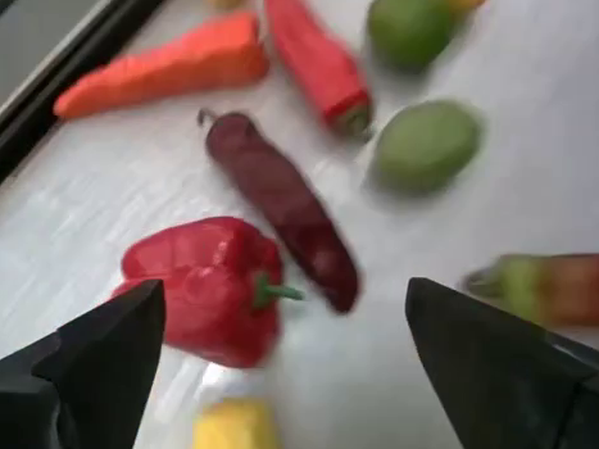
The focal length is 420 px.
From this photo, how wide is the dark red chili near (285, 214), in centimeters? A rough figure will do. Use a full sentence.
For the dark red chili near (285, 214), the width is 3 centimeters.
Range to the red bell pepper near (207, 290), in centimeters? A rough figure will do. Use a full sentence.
From the viewpoint of this photo, the red bell pepper near (207, 290) is 18 centimeters away.
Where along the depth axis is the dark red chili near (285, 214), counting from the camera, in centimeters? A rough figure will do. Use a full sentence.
From the viewpoint of this photo, the dark red chili near (285, 214) is 21 centimeters away.
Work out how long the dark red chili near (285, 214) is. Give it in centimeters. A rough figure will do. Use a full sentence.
The longest measurement of the dark red chili near (285, 214) is around 13 centimeters.
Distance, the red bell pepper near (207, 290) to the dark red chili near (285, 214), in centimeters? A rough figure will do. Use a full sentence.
The actual distance between the red bell pepper near (207, 290) and the dark red chili near (285, 214) is close to 6 centimeters.
